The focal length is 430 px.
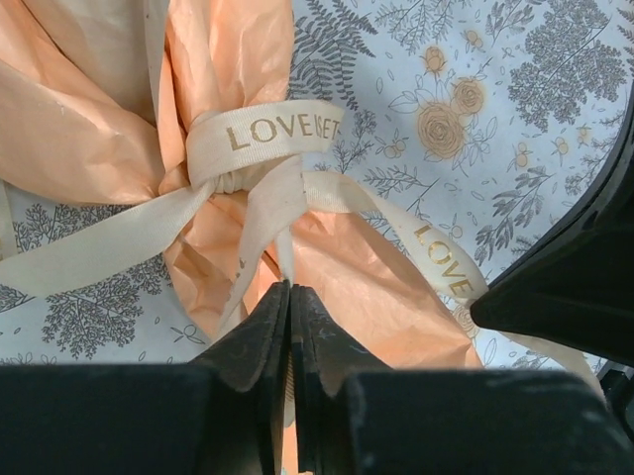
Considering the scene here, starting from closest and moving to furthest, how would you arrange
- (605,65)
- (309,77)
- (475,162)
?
(309,77) < (475,162) < (605,65)

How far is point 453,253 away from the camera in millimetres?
207

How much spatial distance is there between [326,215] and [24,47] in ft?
0.49

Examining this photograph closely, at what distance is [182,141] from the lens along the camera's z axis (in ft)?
0.61

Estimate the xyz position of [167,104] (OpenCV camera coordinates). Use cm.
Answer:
(-6.2, -5.6, 17.6)

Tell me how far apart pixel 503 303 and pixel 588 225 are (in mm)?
55

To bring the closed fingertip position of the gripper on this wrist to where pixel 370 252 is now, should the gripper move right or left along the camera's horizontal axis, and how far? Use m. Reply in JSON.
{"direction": "right", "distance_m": 0.036}

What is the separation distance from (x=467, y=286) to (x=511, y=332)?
2.9 centimetres

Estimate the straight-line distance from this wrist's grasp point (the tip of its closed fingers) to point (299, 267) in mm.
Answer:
55

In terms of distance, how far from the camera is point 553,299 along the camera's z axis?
18.0 cm

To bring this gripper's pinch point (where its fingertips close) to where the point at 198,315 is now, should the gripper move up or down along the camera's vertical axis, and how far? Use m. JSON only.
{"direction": "down", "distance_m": 0.021}

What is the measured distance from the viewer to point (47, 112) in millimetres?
168

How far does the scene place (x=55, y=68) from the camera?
6.89 inches

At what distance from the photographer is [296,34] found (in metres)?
0.29

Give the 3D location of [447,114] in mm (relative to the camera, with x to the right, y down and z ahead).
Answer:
(98, -93, 327)

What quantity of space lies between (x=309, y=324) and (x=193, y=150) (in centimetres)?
11.4

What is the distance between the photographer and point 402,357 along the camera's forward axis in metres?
0.23

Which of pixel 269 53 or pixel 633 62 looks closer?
pixel 269 53

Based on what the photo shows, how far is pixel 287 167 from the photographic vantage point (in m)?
0.19

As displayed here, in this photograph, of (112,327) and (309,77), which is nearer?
(112,327)

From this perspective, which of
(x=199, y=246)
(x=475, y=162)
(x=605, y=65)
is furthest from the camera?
(x=605, y=65)

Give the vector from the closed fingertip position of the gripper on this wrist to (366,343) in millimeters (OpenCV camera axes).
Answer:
(33, 33, 66)

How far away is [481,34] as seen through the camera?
0.35 m

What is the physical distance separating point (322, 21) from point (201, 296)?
0.21m

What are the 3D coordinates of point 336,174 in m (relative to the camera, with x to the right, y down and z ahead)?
(0.010, -0.033, 0.227)

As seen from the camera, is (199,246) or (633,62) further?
(633,62)

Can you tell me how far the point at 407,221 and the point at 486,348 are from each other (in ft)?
0.52
